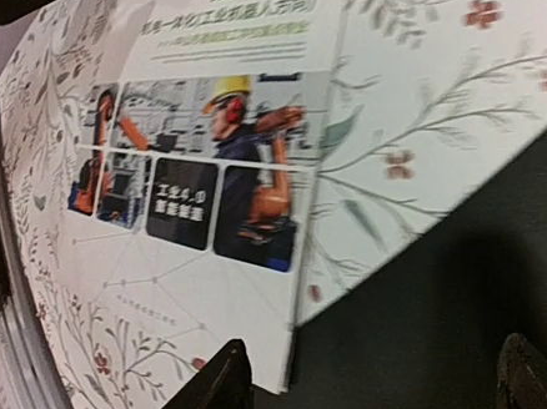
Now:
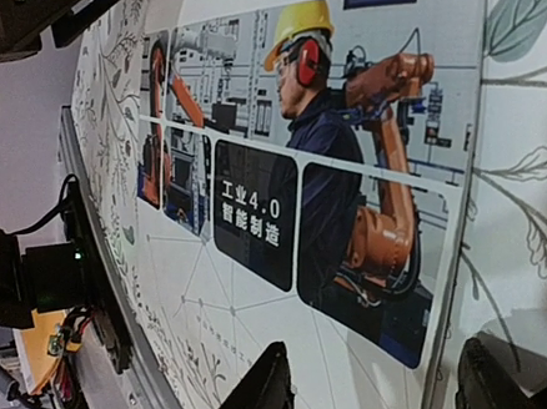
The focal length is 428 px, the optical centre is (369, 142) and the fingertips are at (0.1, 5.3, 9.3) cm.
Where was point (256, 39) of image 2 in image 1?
[198, 94]
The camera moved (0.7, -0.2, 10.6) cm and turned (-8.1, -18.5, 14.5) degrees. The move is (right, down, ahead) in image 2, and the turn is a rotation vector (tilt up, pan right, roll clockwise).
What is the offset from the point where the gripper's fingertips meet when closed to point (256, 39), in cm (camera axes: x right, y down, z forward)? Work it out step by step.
Match in image 1: (198, 94)
Lens distortion: too large to triangulate
Depth by eye ≈ 14.8 cm
Right of the camera ≈ -4.1 cm
Down from the camera ≈ -3.7 cm
Offset = (right, down, depth) - fingertips = (-4.1, -3.7, 14.8) - (0.1, 5.3, 9.3) = (-4.2, -9.0, 5.5) cm
Would closing now pinch that exact spot? no
